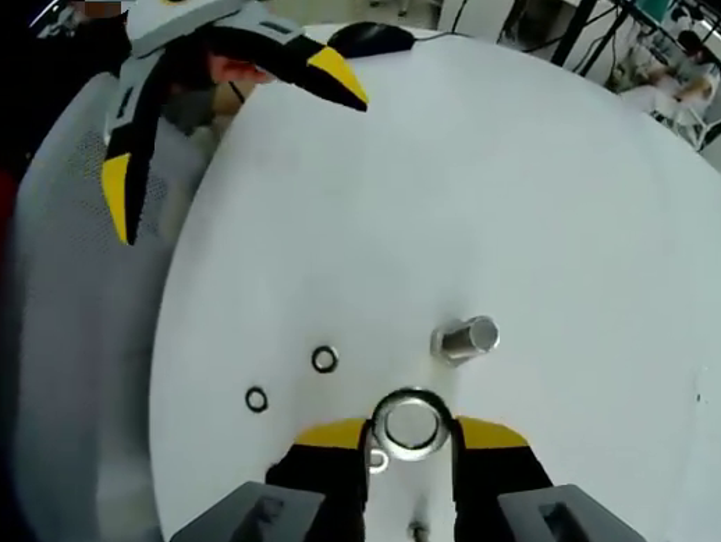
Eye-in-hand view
- the spot at pixel column 572, row 449 depth: 159 mm
- distance camera to the spot at pixel column 537, row 325: 194 mm
- the spot at pixel column 504, row 231 camera depth: 218 mm
- the spot at pixel column 299, row 95 vs the spot at pixel column 536, row 190 farther: the spot at pixel column 299, row 95
